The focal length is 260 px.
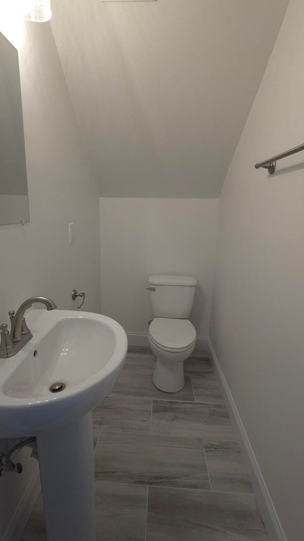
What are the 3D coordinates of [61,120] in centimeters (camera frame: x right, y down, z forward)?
(-47, -79, 131)

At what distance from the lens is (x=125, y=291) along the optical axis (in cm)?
235

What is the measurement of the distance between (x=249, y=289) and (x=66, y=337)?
960 mm

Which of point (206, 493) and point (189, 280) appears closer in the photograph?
point (206, 493)

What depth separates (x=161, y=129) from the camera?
1.61 meters

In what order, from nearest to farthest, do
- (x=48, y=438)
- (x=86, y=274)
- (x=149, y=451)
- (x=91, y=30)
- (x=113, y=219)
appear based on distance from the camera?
(x=48, y=438) < (x=91, y=30) < (x=149, y=451) < (x=86, y=274) < (x=113, y=219)

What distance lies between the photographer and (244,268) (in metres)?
1.49

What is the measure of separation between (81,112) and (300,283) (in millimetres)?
1474

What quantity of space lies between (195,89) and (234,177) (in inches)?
22.7

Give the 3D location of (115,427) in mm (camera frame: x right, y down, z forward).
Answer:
(-226, 948, 1560)

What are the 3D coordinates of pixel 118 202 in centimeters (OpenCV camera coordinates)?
(-29, -58, 214)

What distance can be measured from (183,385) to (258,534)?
2.93 ft

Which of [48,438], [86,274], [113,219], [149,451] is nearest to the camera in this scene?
[48,438]

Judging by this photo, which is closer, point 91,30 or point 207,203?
point 91,30

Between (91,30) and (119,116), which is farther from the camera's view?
(119,116)

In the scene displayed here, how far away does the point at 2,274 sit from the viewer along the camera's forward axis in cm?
87

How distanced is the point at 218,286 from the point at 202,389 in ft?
2.56

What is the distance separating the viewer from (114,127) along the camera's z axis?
5.22 ft

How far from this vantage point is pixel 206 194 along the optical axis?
82.3 inches

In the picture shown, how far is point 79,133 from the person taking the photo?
159 cm

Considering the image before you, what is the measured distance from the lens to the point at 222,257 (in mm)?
1985

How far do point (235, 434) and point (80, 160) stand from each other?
6.31 ft

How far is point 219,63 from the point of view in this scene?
129 centimetres
